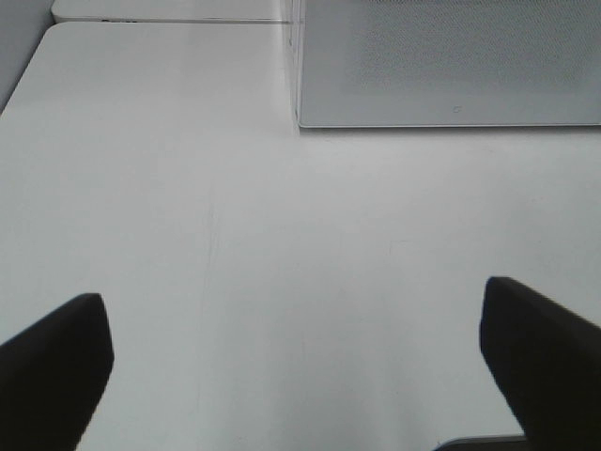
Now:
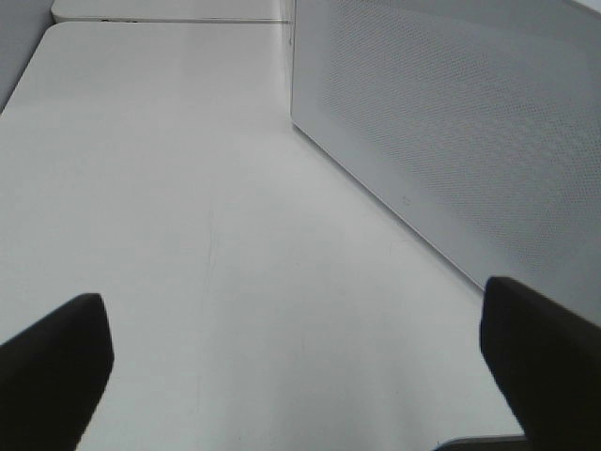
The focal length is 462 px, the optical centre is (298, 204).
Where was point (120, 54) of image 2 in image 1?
[120, 55]
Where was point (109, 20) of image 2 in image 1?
[109, 20]
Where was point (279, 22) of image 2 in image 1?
[279, 22]
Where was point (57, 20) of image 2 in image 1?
[57, 20]
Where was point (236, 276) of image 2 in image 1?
[236, 277]
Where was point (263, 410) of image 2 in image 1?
[264, 410]
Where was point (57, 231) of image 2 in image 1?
[58, 231]
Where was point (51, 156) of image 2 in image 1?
[51, 156]
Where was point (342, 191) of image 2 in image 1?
[342, 191]
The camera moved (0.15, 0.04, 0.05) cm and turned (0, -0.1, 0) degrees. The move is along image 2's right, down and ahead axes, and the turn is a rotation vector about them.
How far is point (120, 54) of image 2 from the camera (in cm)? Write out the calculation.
Same point in image 1: (120, 55)
Lens distortion: small
Corrected for the turn = (120, 55) rotated by (0, 0.1, 0) degrees = (121, 55)
Disparity in x = 121 − 120 = 1 px, too small to triangulate
Depth ≈ 62.6 cm
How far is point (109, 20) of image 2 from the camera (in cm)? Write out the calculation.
Same point in image 1: (109, 20)
Lens distortion: small
Corrected for the turn = (109, 20) rotated by (0, 0.1, 0) degrees = (110, 20)
Disparity in x = 110 − 109 = 1 px, too small to triangulate
Depth ≈ 68.3 cm
